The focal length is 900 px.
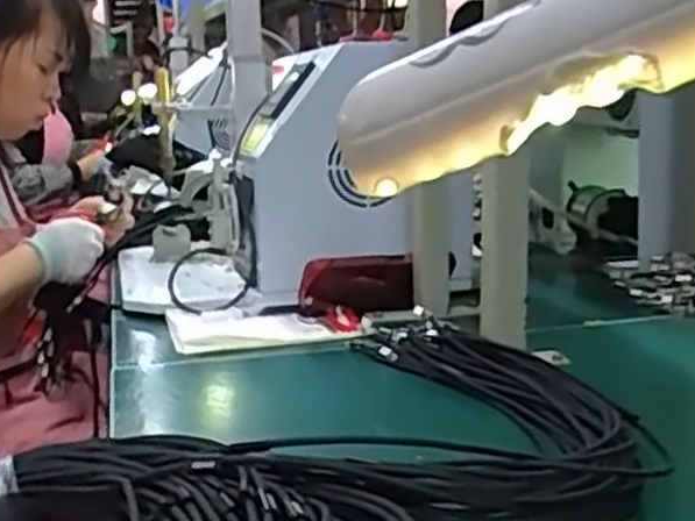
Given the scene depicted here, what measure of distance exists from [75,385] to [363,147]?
1193mm

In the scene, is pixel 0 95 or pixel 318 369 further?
pixel 0 95

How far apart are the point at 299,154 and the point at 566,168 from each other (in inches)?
16.08

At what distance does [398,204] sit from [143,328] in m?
0.309

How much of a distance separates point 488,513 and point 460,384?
24.2 cm

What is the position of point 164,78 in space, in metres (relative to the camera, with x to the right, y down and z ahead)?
(-0.264, -0.264, 1.284)

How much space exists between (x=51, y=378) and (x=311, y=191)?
0.504 m

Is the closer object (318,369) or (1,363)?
(318,369)

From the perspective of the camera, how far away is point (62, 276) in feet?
3.663

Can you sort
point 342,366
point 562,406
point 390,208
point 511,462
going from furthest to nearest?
point 390,208 > point 342,366 > point 562,406 > point 511,462

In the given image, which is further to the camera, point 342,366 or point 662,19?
point 342,366

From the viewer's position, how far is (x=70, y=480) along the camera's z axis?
0.500 m

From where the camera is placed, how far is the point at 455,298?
104.2cm

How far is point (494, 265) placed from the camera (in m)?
1.221

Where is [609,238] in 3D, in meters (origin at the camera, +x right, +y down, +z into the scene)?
(0.326, -0.027, 1.136)

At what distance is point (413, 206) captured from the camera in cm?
99.6

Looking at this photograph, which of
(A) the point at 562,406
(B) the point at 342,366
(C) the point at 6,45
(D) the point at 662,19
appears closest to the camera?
(D) the point at 662,19

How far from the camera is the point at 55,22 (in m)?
1.137

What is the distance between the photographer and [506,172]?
109.2cm

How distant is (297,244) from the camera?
3.588 ft

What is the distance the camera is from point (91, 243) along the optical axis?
1.163 metres

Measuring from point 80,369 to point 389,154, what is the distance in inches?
48.05

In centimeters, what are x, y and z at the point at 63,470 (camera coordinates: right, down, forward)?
(-16.3, 12.1, 50.6)
